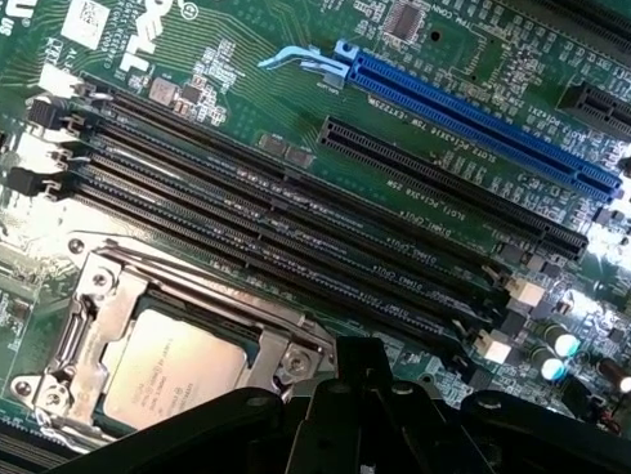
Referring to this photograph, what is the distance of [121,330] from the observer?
0.535ft

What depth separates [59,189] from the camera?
0.149 m

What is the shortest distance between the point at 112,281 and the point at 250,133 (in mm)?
64

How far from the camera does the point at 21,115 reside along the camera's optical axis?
15.5 cm

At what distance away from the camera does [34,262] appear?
0.166 meters

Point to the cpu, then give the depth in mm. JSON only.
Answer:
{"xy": [171, 365], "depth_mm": 166}

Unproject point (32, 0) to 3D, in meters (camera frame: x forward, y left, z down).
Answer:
(0.148, 0.084, -0.070)

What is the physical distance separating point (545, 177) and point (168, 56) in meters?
0.123

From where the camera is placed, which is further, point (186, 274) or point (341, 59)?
point (186, 274)

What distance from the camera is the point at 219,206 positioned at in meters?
0.159

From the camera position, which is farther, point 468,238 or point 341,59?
point 468,238

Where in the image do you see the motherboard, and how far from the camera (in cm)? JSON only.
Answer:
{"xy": [251, 50], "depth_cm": 15.1}

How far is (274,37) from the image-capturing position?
15.1 cm

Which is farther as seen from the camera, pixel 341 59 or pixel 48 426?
pixel 48 426

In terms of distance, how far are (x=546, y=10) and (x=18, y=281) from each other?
0.606ft

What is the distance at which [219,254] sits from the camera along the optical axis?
162 mm

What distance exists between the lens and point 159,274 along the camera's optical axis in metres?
0.163

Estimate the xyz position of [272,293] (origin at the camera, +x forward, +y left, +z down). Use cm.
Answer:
(16.7, 1.4, 1.8)
